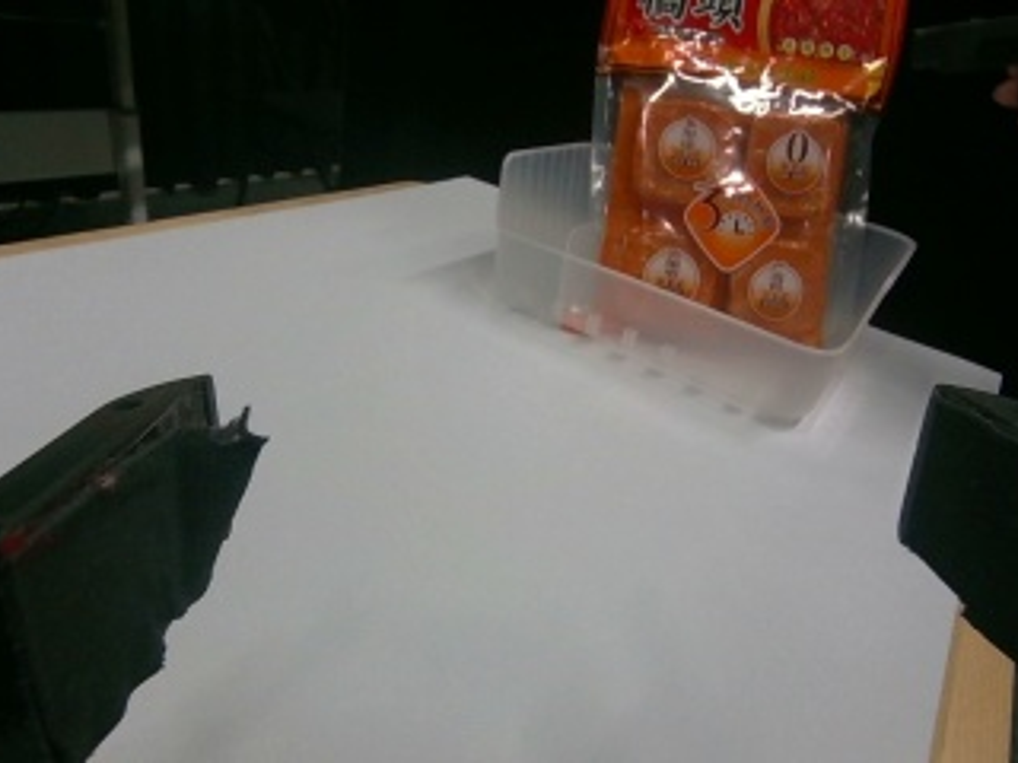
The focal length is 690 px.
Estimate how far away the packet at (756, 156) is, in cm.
40.4
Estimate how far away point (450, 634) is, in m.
0.229
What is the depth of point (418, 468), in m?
0.301
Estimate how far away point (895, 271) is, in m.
0.394
